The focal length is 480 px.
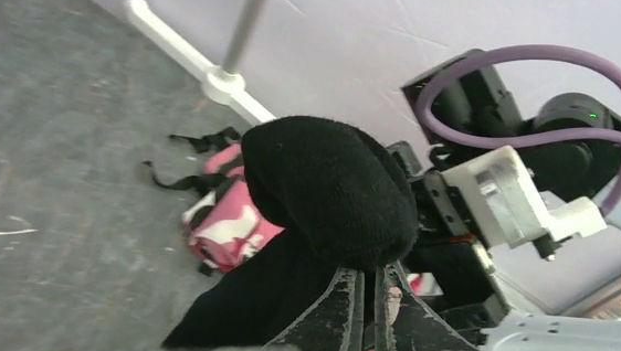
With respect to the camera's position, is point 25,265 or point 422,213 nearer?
point 422,213

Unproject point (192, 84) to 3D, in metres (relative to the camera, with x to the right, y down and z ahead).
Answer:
(-0.168, -0.132, 0.738)

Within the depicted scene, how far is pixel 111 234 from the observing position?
0.519 meters

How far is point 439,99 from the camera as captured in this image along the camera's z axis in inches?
13.53

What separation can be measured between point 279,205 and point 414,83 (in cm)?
24.5

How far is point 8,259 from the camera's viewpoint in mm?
459

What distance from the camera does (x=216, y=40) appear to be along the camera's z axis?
767 mm

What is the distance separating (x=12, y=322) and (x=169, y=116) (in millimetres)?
326

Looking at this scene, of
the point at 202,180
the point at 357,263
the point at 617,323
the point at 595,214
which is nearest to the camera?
the point at 357,263

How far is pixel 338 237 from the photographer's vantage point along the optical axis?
0.399 feet

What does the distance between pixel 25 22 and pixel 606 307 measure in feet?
3.039

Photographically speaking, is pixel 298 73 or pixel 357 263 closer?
pixel 357 263

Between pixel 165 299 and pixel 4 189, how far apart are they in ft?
0.607

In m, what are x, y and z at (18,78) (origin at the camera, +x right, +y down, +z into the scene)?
(-0.329, -0.109, 0.601)

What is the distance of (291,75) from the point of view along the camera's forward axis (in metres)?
0.744

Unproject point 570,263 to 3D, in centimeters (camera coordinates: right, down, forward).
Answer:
(42.3, 14.2, 72.0)

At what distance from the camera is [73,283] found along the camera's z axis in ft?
1.539

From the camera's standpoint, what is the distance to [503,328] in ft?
1.421

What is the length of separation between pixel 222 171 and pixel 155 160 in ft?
0.265

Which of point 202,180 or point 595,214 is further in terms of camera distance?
point 202,180

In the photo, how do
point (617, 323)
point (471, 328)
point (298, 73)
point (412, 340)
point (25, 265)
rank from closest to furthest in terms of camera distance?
point (412, 340) → point (471, 328) → point (617, 323) → point (25, 265) → point (298, 73)

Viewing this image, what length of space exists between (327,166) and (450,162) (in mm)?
237

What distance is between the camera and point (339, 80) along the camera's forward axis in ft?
2.347
